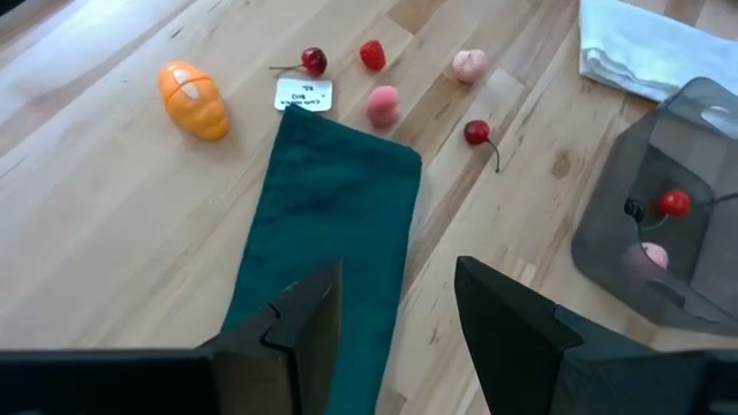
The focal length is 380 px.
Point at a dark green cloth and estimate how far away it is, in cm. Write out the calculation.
Location: (337, 202)
Endpoints: (246, 242), (400, 284)
Span in pixels = sqrt((400 - 246)^2 + (284 - 242)^2) = 160 px
True span ≈ 12.3 cm
Distance = focal length * true span / span in pixels = 380 * 12.3 / 160 = 29.2 cm
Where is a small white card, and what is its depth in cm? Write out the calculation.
Location: (306, 92)
Endpoints: (276, 94), (331, 96)
Span in pixels = sqrt((331 - 276)^2 + (96 - 94)^2) = 55 px
True span ≈ 4.9 cm
Distance = focal length * true span / span in pixels = 380 * 4.9 / 55 = 33.9 cm
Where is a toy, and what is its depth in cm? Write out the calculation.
Location: (188, 90)
Endpoints: (175, 61), (209, 140)
Span in pixels = sqrt((209 - 175)^2 + (140 - 61)^2) = 86 px
True span ≈ 6.6 cm
Distance = focal length * true span / span in pixels = 380 * 6.6 / 86 = 29.2 cm
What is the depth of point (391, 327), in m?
0.286
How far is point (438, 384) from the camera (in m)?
0.290
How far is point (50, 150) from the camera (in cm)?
28.4
